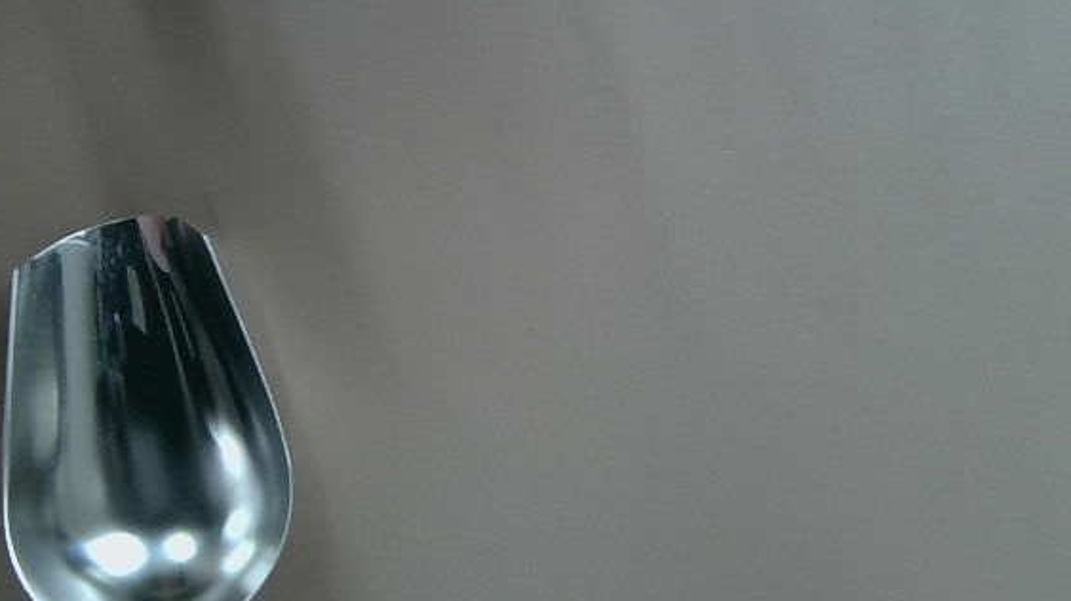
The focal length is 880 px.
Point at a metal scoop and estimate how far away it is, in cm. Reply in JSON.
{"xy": [147, 455], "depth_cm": 31.1}
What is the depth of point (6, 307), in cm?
33.2
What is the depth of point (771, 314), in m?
0.35
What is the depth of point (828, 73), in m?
0.35
